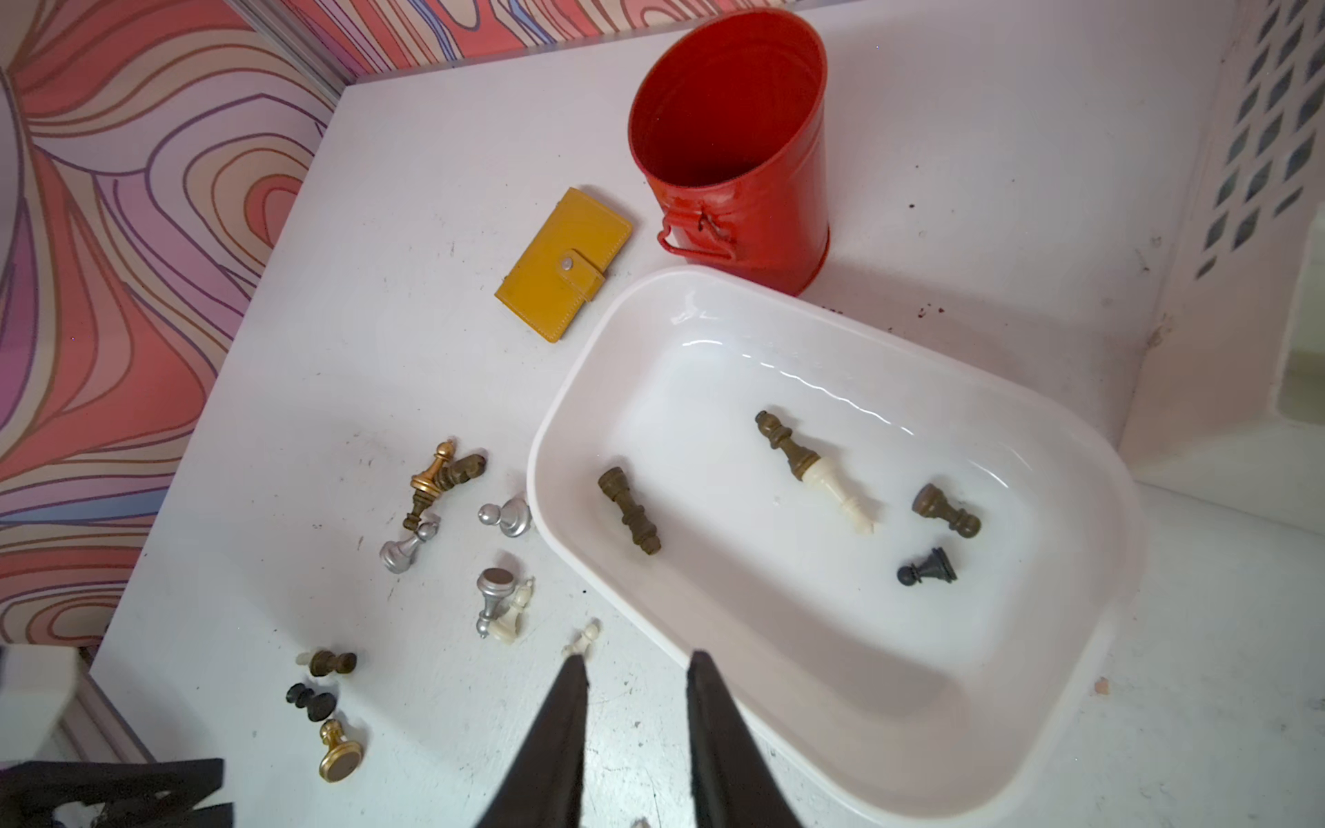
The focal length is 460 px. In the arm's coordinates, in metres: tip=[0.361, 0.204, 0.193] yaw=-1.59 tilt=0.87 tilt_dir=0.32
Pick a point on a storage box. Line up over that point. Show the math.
Storage box: pixel (790, 631)
Spot straight below the gripper: (763, 622)
Error right in the image ≈ 0.014 m
Error up in the image ≈ -0.004 m
Image right, in the arm's axes = (cos(yaw), sin(yaw)) = (cos(-1.59), sin(-1.59)) = (-0.019, -1.000)
Image up, in the arm's axes = (-sin(yaw), cos(yaw)) = (1.000, -0.019)
Move = error right × image right + error up × image up = 0.014 × (-0.019, -1.000) + (-0.004) × (1.000, -0.019) = (-0.004, -0.014) m
Target = tip + move = (0.361, 0.204) + (-0.004, -0.014) = (0.357, 0.190) m
Distance to move = √((-0.004)² + (-0.014)²) = 0.015 m
Lined up before moving (within 0.02 m)? 0.015 < 0.02, so yes
